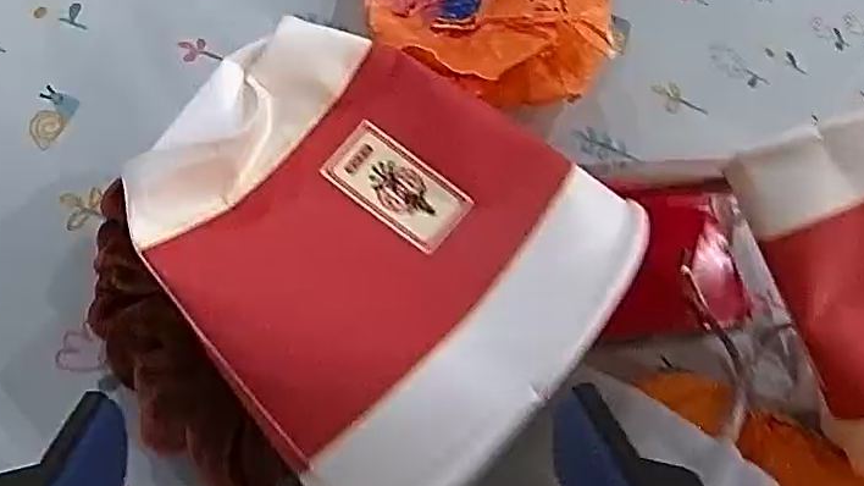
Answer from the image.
With a horizontal ruler's zero at the left edge of the photo, which has the smaller reading, the red-and-white paper cup at column 397, row 270 or the red scrunchie at column 187, row 408? the red scrunchie
To grab the red scrunchie at column 187, row 408 from the side while staying clear of the red-and-white paper cup at column 397, row 270, approach from its right or left side, camera's view? left
